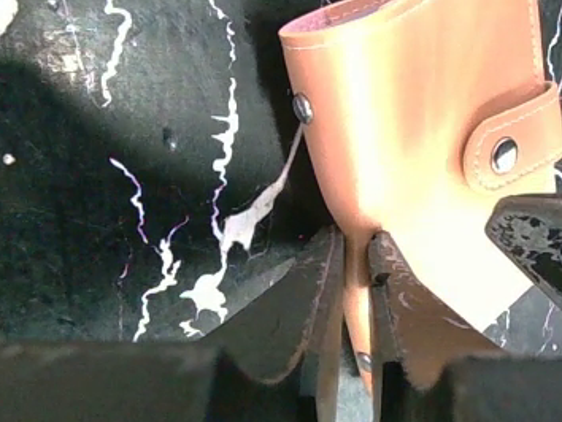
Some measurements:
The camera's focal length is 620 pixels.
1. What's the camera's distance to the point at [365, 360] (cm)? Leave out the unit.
16.3
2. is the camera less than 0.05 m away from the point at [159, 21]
Nope.
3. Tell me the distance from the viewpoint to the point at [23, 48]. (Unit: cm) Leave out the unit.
11.2
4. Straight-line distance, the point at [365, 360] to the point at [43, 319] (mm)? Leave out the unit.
78
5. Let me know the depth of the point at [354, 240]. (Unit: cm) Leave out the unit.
14.2
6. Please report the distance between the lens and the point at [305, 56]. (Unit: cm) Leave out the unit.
12.2
